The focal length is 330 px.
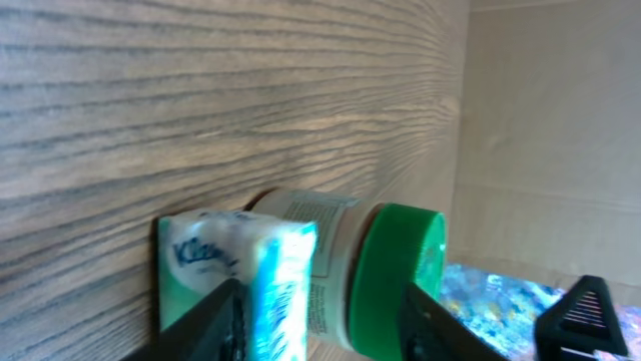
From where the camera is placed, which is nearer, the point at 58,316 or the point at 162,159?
the point at 58,316

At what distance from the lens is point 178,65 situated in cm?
11.7

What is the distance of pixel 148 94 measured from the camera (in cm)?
10.9

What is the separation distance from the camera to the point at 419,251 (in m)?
0.117

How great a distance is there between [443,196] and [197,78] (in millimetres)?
609

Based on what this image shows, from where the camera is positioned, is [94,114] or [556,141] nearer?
[94,114]

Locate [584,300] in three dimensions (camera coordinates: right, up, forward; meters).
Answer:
(0.231, -0.105, 0.283)

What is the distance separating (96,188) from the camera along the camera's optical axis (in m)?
0.098

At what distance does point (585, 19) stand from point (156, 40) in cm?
81.4

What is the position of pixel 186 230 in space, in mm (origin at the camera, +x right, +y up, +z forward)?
(-43, -16, 105)

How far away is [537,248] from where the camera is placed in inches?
29.56

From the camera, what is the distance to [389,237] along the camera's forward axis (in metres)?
0.123

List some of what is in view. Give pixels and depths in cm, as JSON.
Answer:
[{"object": "tissue pack", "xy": [250, 271], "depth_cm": 9.0}, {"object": "jar", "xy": [386, 276], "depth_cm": 11.6}]

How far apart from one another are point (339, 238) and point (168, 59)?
9.0 cm

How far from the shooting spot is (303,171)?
0.654 feet

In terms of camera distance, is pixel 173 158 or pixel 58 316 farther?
pixel 173 158

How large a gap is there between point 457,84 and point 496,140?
17.8cm

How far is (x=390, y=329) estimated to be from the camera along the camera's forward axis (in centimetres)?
11.5
